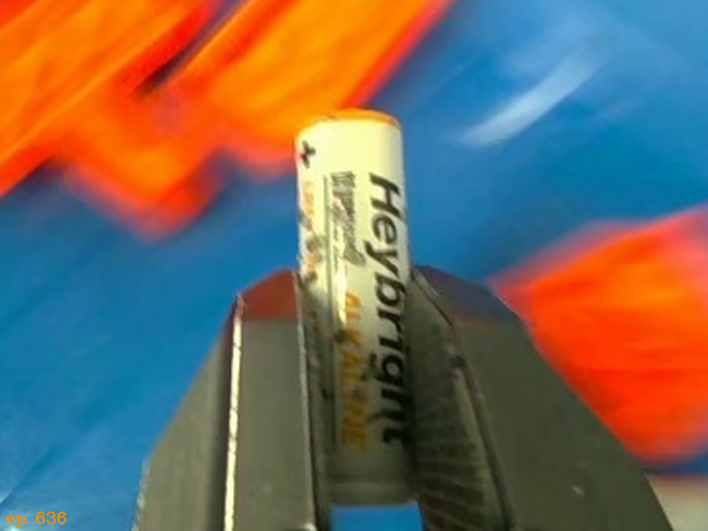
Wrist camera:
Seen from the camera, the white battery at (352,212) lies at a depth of 9.5 cm.
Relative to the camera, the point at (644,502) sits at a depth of 6.6 cm.
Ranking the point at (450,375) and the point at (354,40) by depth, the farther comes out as the point at (354,40).
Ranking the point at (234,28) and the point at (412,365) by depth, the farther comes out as the point at (234,28).
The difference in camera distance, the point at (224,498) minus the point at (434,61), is -10.1 cm.
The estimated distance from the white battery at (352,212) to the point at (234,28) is 8.1 cm.
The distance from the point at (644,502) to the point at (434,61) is 11.4 cm.
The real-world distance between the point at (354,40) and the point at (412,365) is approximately 8.9 cm.
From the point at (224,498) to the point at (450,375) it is 2.4 cm.
